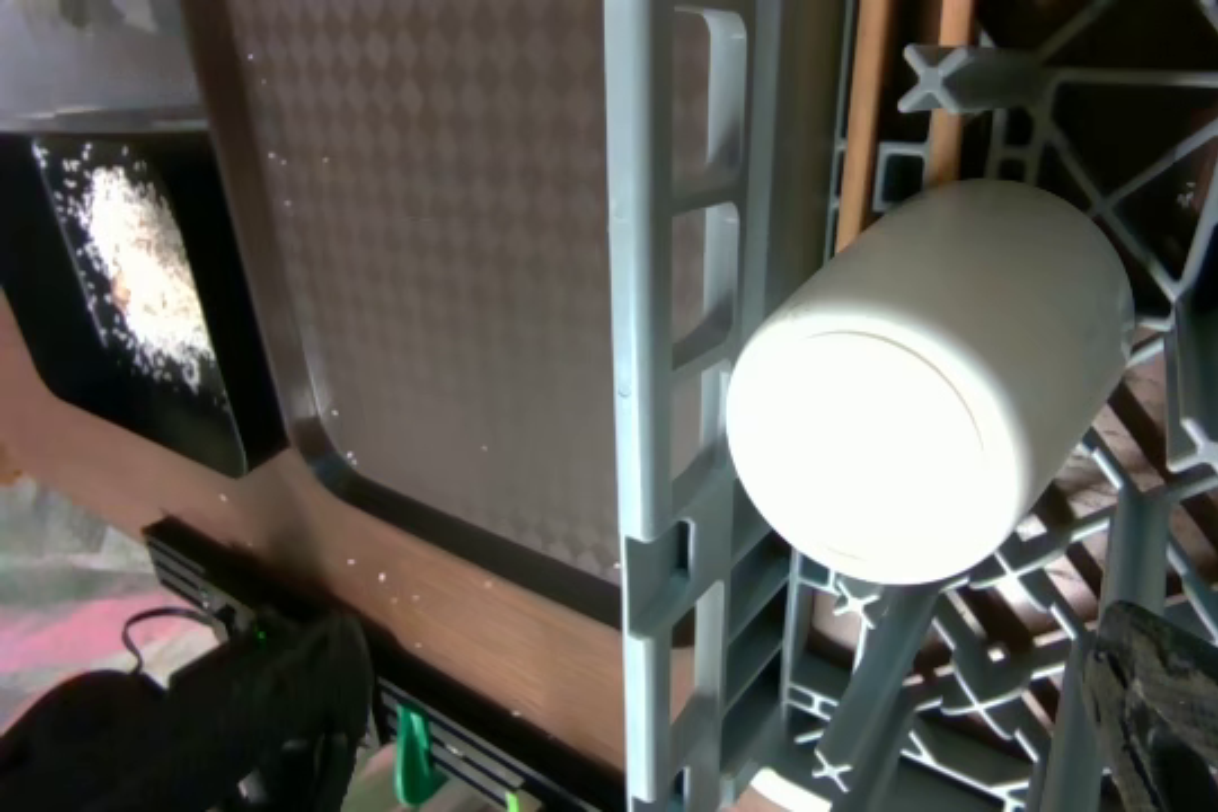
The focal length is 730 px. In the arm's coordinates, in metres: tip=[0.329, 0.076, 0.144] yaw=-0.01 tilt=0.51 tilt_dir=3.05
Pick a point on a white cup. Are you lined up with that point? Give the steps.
White cup: at (925, 384)
Going straight down, the gripper lands at: (843, 506)
Offset right in the image ≈ 0.013 m
Offset up in the image ≈ 0.026 m
Image right, in the arm's axes = (cos(yaw), sin(yaw)) = (cos(-0.01), sin(-0.01)) = (1.000, -0.010)
Image up, in the arm's axes = (-sin(yaw), cos(yaw)) = (0.010, 1.000)
Move = offset right · image right + offset up · image up = 0.013 · (1.000, -0.010) + 0.026 · (0.010, 1.000) = (0.013, 0.026) m
Goal = tip + move = (0.329, 0.076) + (0.013, 0.026) = (0.342, 0.102) m
Length of the move = √(0.013² + 0.026²) = 0.029 m
Lined up (within 0.02 m)? 0.029 ≥ 0.02, so no
